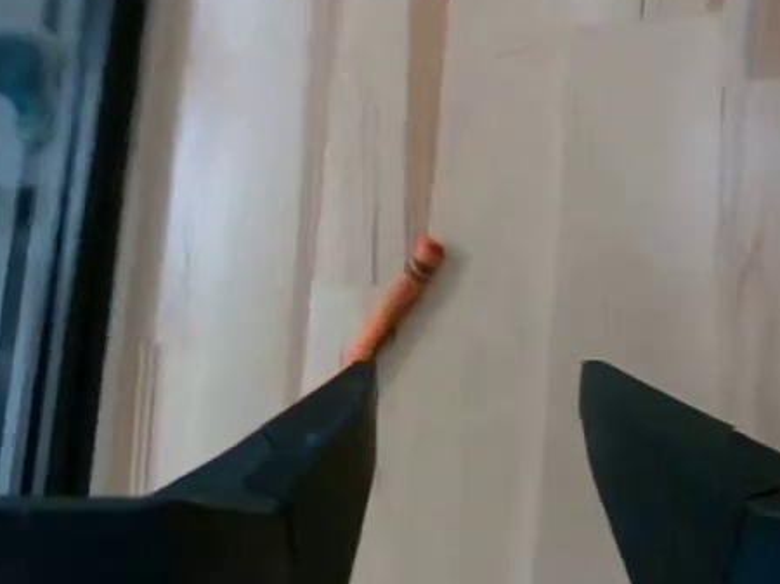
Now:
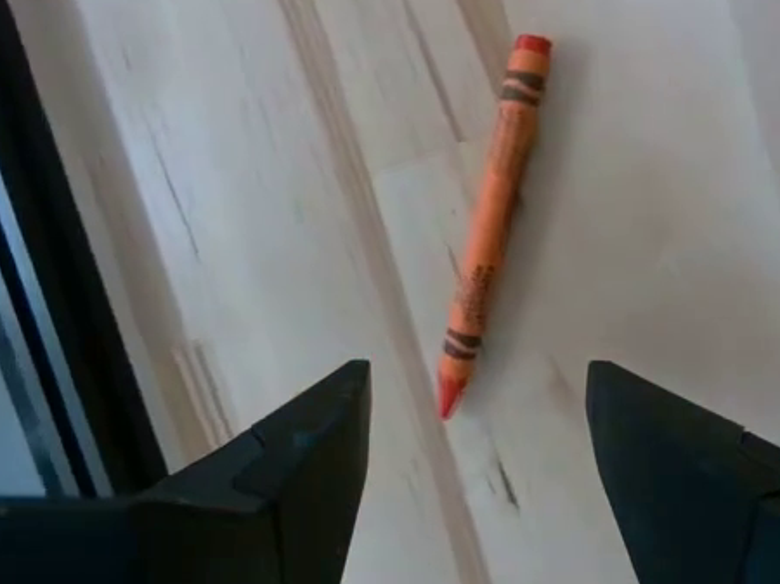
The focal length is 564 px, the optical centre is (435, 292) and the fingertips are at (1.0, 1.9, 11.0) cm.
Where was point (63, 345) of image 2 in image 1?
[69, 311]
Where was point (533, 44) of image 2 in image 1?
[431, 246]
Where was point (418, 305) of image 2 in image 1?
[308, 376]
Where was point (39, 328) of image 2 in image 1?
[57, 288]
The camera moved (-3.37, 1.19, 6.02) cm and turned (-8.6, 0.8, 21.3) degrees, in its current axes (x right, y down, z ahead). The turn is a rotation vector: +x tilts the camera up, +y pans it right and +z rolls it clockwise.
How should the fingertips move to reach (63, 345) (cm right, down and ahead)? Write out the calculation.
In image 1: (69, 311)
Lens distortion: small
With the camera's turn undone = (69, 311) rotated by (8.6, -0.8, -21.3) degrees = (79, 361)
Shift in x = 79 − 63 = 16 px
Pixels from centre = 79 − 435 = -356 px
Depth = (focal length × move right − pixels from centre × move ahead) ÷ shift = (564 × (-3.37) − (-356) × 6.02) ÷ 16 = (-1900.68 − (-2143.12)) ÷ 16 = 242.44 ÷ 16 = 15.2 cm
Right of the camera = (x − centre x) × depth ÷ focal length = (63 − 435) × 15.2 ÷ 564 = -10.0 cm
Down from the camera = (y − centre y) × depth ÷ focal length = (345 − 292) × 15.2 ÷ 564 = 1.4 cm
From the fingertips = (right, down, depth) − fingertips = (-10.0, 1.4, 15.2) − (1.0, 1.9, 11.0) = (-11.0, -0.5, 4.2) cm
Would the fingertips close on that exact spot? no
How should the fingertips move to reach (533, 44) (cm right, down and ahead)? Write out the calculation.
In image 1: (431, 246)
Lens distortion: small
With the camera's turn undone = (431, 246) rotated by (8.6, -0.8, -21.3) degrees = (390, 167)
Shift in x = 390 − 533 = -143 px
Pixels from centre = 390 − 435 = -45 px
Depth = (focal length × move right − pixels from centre × move ahead) ÷ shift = (564 × (-3.37) − (-45) × 6.02) ÷ (-143) = (-1900.68 − (-270.9)) ÷ (-143) = -1629.78 ÷ (-143) = 11.4 cm
Right of the camera = (x − centre x) × depth ÷ focal length = (533 − 435) × 11.4 ÷ 564 = 2.0 cm
Down from the camera = (y − centre y) × depth ÷ focal length = (44 − 292) × 11.4 ÷ 564 = -5.0 cm
From the fingertips = (right, down, depth) − fingertips = (2.0, -5.0, 11.4) − (1.0, 1.9, 11.0) = (1.0, -6.9, 0.4) cm
Would the fingertips close on that exact spot? no
